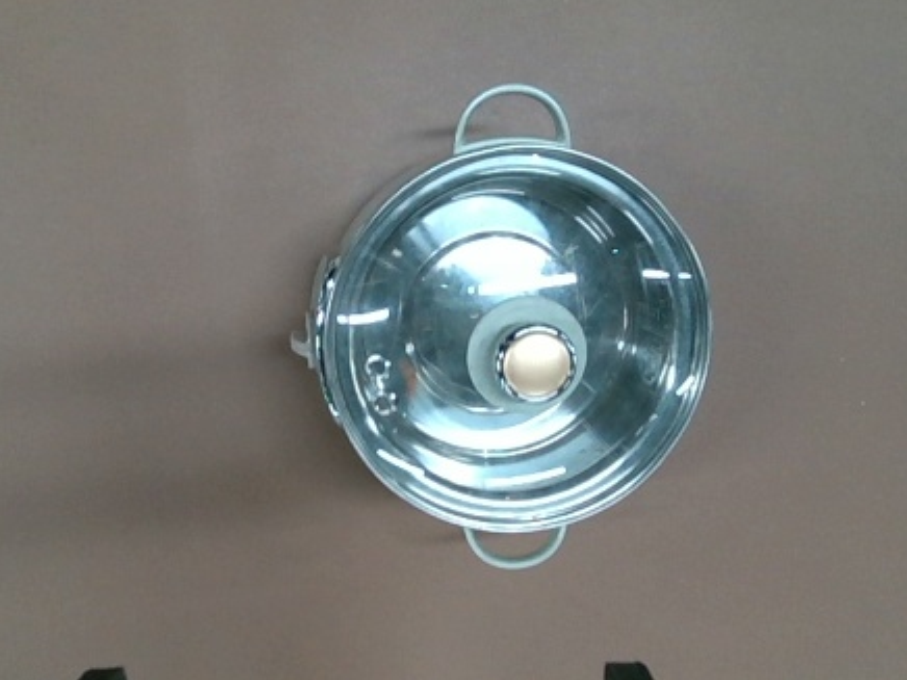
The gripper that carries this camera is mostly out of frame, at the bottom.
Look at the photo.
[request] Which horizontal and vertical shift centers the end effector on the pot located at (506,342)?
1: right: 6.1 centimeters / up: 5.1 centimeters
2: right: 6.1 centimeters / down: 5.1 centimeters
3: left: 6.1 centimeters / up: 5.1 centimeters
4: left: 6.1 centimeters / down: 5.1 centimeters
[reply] 1
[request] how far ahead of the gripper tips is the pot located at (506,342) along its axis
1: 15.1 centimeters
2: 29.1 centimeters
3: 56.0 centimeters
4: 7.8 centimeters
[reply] 2
